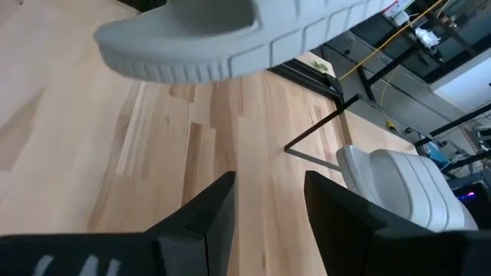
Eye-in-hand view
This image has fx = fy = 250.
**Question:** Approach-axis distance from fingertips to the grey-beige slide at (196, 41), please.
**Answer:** 1.5 centimeters

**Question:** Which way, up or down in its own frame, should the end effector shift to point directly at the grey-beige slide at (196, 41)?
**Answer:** up

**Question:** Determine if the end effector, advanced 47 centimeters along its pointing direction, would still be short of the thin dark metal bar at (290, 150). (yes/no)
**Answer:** no

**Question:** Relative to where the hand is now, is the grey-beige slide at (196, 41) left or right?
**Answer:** left

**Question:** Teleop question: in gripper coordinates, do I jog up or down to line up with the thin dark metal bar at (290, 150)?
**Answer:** down

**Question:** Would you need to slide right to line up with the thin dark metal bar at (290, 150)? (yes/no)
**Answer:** yes

